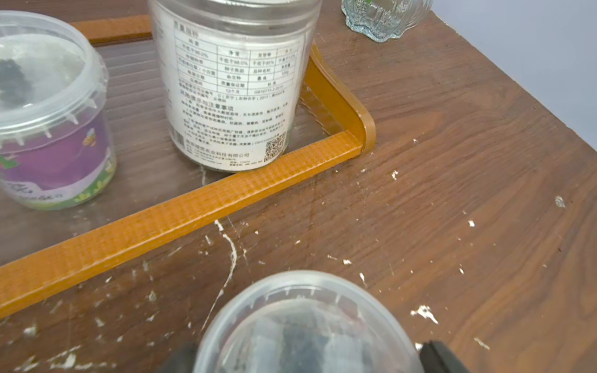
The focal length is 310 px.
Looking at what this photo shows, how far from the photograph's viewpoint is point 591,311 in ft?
0.75

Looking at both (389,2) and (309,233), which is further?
(389,2)

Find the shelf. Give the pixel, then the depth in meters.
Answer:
[147,222], 0.166 meters

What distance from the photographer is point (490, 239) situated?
24.6cm

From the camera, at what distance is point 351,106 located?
9.16 inches

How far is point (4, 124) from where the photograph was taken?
11.7 cm

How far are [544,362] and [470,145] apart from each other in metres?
0.18

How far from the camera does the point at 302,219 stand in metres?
0.22

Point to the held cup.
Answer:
(307, 369)

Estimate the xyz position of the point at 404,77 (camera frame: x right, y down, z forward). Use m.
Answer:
(0.120, -0.115, 0.345)

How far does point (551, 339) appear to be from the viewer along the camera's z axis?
20.9cm

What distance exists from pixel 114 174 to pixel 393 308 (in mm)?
193

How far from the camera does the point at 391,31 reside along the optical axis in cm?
36.9

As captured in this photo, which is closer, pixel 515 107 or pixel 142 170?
pixel 142 170

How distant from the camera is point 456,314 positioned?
0.20 metres

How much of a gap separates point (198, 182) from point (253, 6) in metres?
0.11

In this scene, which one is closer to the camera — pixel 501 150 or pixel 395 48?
pixel 501 150

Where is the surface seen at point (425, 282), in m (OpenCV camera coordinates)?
(0.088, 0.061, 0.211)

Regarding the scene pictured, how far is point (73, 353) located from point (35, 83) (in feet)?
0.38
